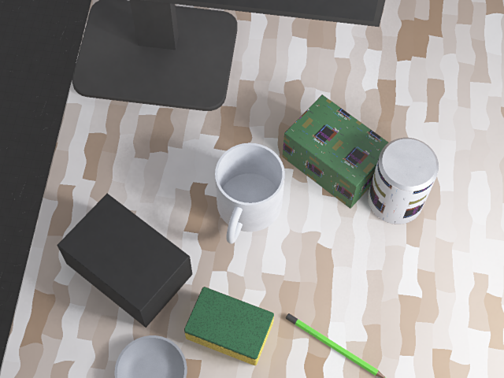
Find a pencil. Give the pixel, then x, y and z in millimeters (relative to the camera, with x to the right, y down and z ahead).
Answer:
[334, 346], at (101, 193, 1071)

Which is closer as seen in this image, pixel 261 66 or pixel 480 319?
pixel 480 319

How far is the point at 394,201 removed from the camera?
108.8 centimetres

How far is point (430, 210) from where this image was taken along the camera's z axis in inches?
45.68

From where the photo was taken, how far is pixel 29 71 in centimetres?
200.6

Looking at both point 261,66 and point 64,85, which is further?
point 64,85

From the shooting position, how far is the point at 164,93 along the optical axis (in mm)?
1224

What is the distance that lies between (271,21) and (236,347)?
0.506 m

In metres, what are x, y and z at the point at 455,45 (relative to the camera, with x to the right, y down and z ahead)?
(0.298, -0.210, 1.276)

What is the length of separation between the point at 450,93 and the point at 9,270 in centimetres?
100.5

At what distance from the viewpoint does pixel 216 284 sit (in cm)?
111.3

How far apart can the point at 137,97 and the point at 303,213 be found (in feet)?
0.941

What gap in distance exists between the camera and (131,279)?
1.045 meters

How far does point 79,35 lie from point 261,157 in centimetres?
106.1

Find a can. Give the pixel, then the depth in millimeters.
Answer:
[402, 180], 1056 millimeters

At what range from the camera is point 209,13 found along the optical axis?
50.59 inches

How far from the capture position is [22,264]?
5.906 ft

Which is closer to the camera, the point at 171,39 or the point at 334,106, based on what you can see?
the point at 334,106

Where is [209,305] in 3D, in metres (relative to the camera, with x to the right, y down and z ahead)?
(-0.052, 0.143, 1.063)
